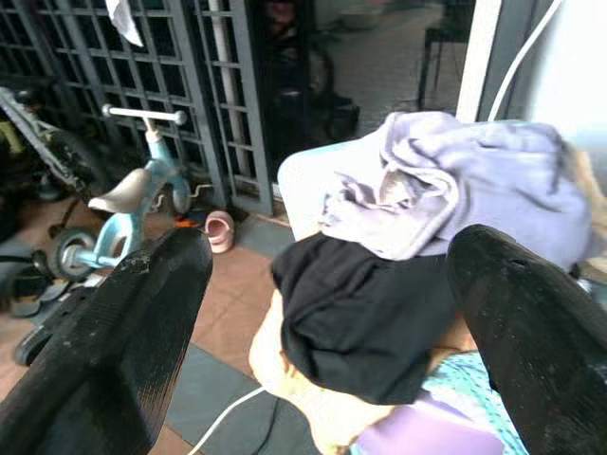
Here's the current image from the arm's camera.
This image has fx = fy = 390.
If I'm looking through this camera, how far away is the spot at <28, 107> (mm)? Approximately 1126 mm.
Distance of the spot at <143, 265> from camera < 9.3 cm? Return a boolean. True
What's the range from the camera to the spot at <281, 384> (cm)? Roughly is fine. Estimated at 36 cm.
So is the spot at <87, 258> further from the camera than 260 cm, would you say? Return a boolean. False
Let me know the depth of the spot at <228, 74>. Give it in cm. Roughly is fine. Somewhere near 104 cm.
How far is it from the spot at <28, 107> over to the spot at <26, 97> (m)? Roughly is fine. approx 0.06 m
